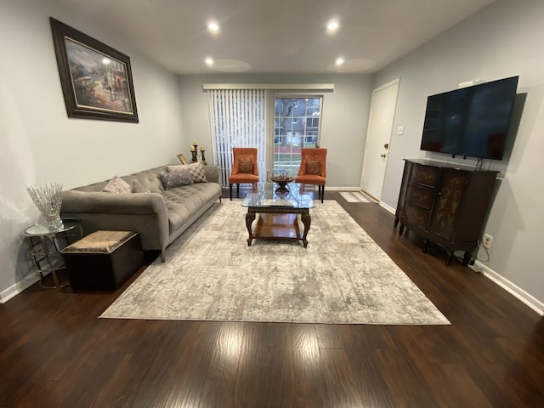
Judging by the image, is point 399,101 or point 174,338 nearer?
point 174,338

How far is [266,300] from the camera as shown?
1.82 meters

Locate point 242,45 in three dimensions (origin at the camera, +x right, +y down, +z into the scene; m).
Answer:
(-0.41, -2.20, 3.20)

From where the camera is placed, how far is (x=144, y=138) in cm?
362

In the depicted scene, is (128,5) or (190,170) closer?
(128,5)

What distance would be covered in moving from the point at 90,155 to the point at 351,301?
9.95 ft

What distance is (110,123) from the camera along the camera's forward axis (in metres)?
2.87

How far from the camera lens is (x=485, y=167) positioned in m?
2.24

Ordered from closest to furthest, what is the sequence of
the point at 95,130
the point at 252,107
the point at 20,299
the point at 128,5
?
the point at 20,299 → the point at 128,5 → the point at 95,130 → the point at 252,107

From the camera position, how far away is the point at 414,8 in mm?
2230

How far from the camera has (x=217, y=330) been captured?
1.55 metres

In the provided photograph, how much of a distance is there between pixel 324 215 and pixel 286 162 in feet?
7.07

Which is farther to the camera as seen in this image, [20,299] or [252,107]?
[252,107]

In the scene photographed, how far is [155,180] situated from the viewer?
3.40m

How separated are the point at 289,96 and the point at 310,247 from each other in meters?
3.62

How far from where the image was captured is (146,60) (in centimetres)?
366

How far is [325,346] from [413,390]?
480 mm

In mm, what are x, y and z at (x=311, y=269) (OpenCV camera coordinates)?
(385, 634, 2248)

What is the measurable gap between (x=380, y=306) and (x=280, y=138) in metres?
4.17

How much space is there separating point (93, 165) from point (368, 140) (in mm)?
4838

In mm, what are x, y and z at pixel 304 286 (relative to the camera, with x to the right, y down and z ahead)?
(284, 712, 2002)

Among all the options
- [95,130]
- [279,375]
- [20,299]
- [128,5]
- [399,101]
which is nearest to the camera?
[279,375]

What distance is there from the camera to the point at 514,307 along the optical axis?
5.95 feet
